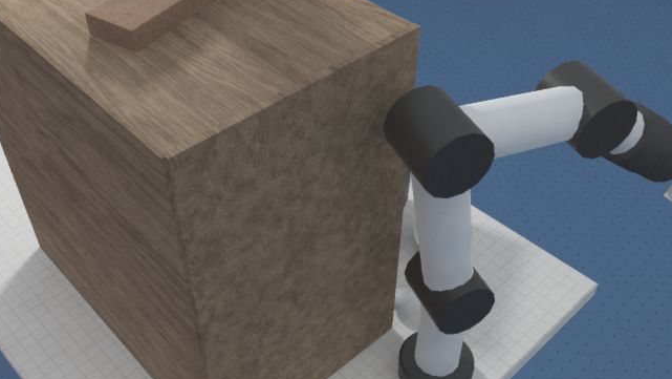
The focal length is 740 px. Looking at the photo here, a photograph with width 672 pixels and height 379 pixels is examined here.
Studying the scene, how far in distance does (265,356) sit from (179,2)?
0.403 m

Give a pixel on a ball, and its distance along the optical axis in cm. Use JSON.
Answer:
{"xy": [406, 300], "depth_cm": 105.3}

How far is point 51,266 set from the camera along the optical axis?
1143mm

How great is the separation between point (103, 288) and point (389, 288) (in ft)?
1.236

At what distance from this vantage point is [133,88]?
0.656 m

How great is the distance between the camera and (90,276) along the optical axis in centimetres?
98.9

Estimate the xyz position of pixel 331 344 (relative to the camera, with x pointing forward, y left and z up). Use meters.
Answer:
(0.957, 0.005, -0.200)

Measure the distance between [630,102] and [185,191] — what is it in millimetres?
472

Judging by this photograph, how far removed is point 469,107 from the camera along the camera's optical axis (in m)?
0.723

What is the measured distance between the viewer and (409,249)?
1176mm

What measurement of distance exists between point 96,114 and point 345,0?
284 mm

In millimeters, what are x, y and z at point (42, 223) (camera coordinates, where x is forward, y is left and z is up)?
(1066, 426, -49)

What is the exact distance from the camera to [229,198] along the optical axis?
2.175 ft

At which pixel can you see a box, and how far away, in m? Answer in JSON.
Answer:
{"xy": [154, 5], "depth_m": 0.717}

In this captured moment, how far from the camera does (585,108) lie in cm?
78.1

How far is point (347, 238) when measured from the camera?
2.779ft
